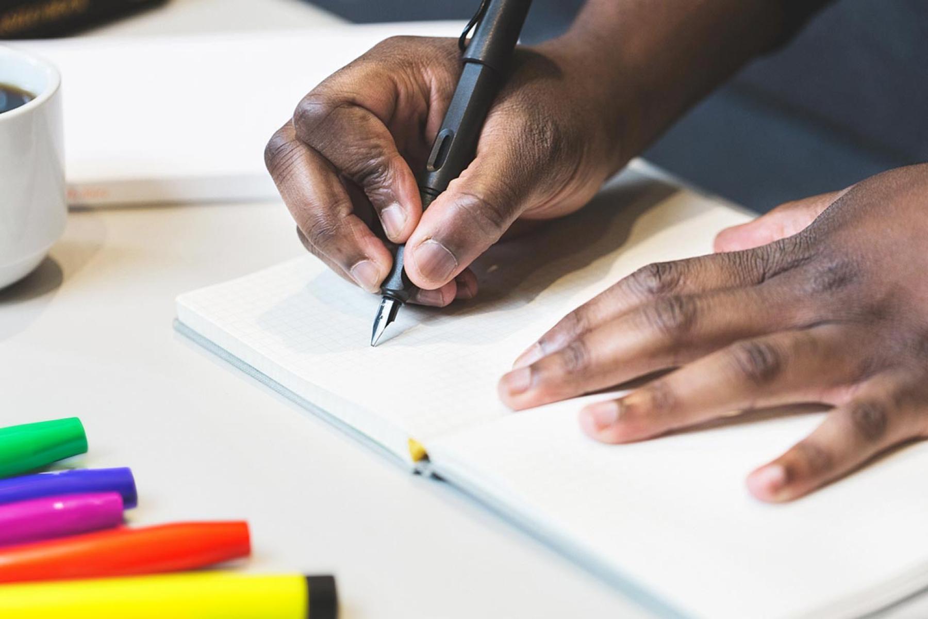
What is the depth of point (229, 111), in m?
0.940
